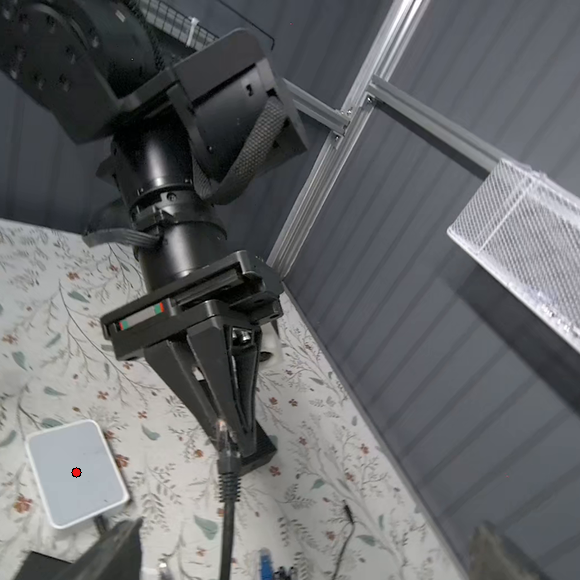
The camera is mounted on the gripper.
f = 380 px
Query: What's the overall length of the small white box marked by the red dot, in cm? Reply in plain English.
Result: It's 10.4 cm long.
